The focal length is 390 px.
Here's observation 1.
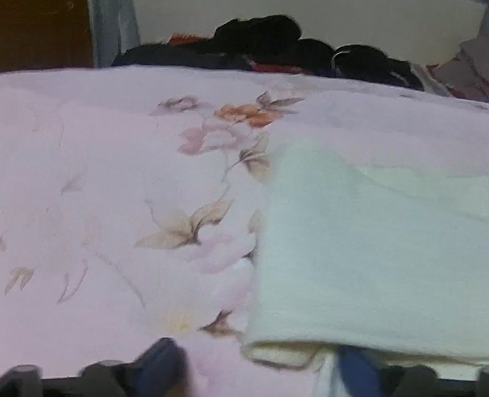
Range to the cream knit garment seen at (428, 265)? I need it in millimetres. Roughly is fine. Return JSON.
{"answer_mm": 180}

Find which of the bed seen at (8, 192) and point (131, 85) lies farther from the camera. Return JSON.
{"answer": "point (131, 85)"}

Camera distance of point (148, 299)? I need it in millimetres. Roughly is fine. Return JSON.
{"answer_mm": 181}

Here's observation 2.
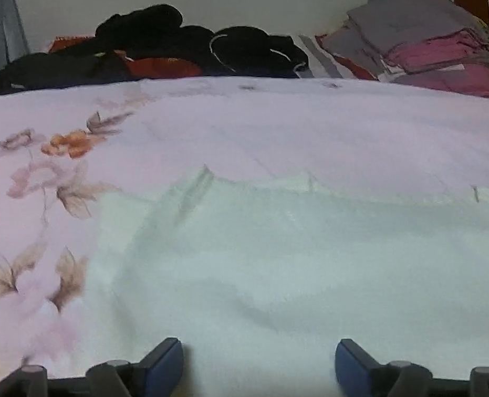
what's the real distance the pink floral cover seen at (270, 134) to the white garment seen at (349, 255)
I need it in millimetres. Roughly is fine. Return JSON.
{"answer_mm": 154}

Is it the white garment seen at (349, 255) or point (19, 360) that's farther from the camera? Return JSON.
{"answer": "white garment seen at (349, 255)"}

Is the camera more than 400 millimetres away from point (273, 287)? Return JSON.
{"answer": false}

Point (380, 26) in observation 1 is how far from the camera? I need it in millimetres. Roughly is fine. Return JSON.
{"answer_mm": 1665}

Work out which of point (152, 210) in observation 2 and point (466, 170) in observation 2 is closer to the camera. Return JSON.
{"answer": "point (152, 210) in observation 2"}

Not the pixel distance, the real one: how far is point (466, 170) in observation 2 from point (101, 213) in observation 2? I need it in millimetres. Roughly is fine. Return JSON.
{"answer_mm": 315}

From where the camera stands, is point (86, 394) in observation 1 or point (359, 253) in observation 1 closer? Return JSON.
{"answer": "point (86, 394) in observation 1"}

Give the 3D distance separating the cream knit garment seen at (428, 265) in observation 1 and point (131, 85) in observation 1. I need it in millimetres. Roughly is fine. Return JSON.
{"answer_mm": 367}

